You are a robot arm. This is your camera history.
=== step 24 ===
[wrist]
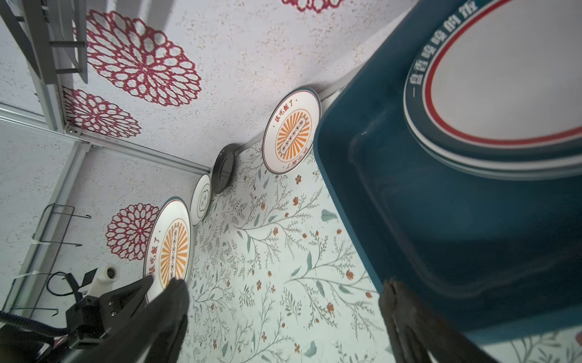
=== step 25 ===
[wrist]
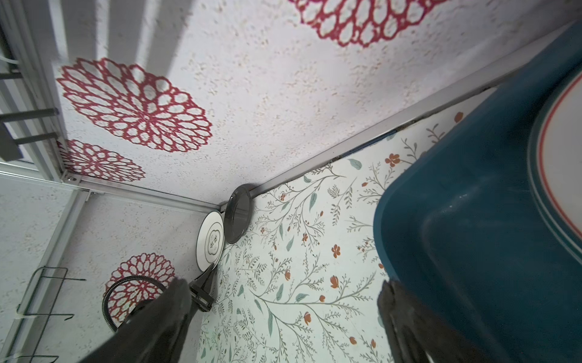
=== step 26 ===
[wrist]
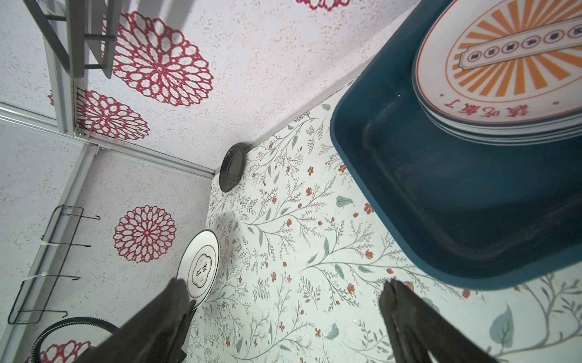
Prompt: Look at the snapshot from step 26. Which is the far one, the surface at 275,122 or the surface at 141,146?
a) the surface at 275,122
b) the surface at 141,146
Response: b

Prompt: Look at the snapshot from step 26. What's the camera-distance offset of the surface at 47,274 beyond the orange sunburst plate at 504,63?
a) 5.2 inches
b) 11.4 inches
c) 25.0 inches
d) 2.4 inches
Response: b

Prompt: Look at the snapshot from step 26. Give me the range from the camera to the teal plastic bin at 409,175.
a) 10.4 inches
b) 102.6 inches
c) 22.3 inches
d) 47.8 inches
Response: a

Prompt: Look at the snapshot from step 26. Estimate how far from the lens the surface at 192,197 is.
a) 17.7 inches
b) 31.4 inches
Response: b

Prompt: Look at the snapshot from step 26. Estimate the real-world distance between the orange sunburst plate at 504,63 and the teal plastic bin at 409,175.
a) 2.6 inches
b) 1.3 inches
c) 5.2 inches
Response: c

